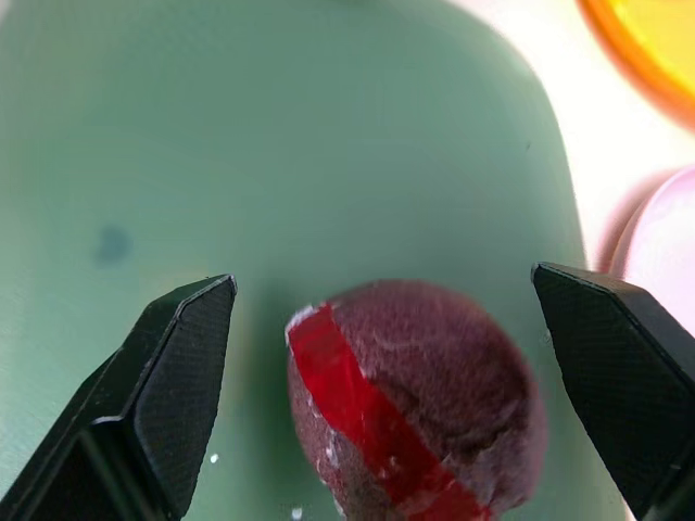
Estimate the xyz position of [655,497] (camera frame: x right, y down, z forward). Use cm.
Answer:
(4.8, 3.6, 6.5)

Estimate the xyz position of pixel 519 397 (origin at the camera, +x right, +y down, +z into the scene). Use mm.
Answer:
(38, 30, 91)

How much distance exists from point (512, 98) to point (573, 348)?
14.3 centimetres

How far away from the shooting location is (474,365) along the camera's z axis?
91 millimetres

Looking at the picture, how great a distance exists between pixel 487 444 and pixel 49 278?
0.374 ft

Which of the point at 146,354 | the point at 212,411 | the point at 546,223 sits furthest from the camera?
the point at 546,223

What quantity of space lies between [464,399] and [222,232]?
0.082 meters

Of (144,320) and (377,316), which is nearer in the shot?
(144,320)

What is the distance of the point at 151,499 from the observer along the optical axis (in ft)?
0.206

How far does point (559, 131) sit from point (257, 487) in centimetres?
19.5

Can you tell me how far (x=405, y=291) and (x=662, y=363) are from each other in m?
0.052

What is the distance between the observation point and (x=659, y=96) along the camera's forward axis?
0.772 feet

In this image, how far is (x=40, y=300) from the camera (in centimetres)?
10.9

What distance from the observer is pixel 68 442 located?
5.4cm

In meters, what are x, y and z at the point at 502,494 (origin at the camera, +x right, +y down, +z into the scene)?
(0.033, 0.048, 0.088)

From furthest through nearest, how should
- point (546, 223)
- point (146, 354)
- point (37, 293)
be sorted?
point (546, 223) > point (37, 293) > point (146, 354)

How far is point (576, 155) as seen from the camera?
199 millimetres

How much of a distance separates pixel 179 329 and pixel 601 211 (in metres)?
0.192

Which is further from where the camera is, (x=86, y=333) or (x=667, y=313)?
(x=86, y=333)

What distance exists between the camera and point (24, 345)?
0.345 ft

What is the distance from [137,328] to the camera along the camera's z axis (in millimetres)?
69

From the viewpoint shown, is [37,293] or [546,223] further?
[546,223]

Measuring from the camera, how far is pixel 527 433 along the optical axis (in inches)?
3.60
